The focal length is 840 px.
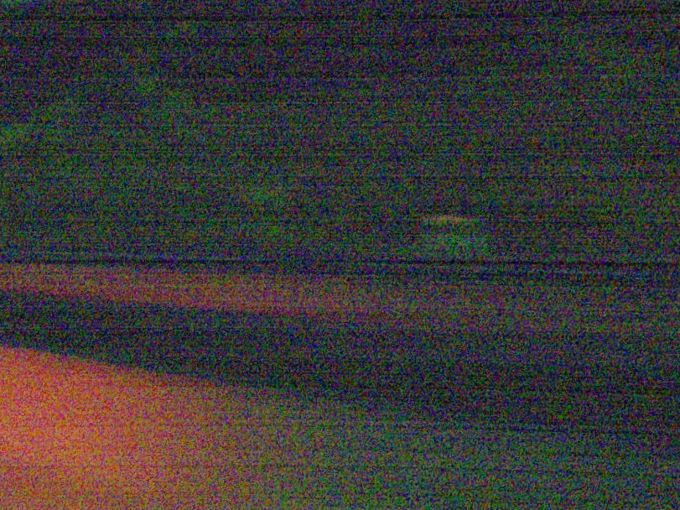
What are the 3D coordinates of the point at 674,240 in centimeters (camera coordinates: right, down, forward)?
(810, -40, 2241)

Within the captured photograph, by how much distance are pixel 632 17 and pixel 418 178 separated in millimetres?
25657

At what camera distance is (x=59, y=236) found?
3352cm

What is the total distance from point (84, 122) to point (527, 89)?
27263mm

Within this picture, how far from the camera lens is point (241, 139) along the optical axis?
3817 centimetres

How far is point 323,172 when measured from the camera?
32.6 metres

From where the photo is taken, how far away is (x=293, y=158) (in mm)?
34482

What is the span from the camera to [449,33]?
58.2m

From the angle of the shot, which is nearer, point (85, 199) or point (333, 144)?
point (333, 144)

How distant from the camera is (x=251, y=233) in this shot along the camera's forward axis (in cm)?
2844

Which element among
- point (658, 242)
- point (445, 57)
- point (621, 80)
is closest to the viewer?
point (658, 242)

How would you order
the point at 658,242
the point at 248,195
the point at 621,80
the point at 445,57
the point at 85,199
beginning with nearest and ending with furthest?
the point at 658,242 → the point at 621,80 → the point at 248,195 → the point at 85,199 → the point at 445,57

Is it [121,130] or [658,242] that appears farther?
[121,130]

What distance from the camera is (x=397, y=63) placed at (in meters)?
59.8

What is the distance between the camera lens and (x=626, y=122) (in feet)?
93.7

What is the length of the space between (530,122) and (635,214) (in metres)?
7.37

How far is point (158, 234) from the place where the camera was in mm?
31372

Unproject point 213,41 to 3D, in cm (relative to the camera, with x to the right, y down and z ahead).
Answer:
(-1108, -1818, 7171)

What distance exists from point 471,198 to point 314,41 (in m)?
39.1

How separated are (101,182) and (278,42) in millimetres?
27762

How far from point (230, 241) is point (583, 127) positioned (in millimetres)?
12154

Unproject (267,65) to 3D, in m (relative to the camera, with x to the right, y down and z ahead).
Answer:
(-5.98, -14.95, 67.26)

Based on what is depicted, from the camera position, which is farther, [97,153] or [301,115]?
[97,153]
